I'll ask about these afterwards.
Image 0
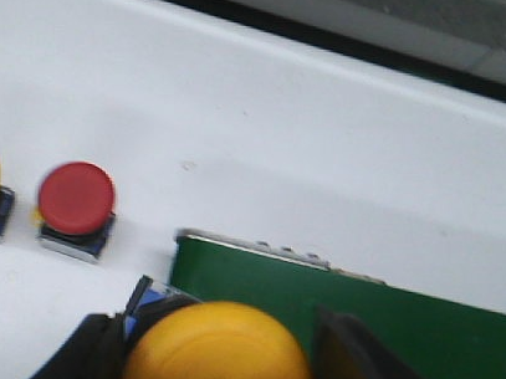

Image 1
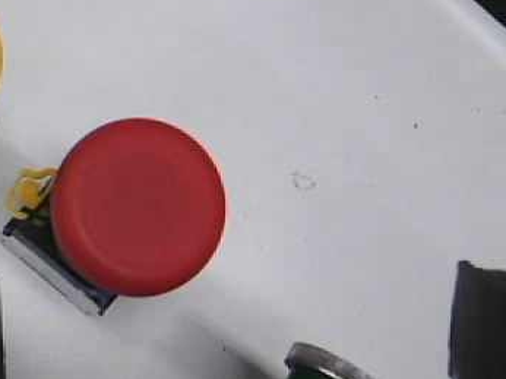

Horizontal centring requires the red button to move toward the right.
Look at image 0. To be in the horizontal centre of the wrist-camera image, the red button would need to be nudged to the right.
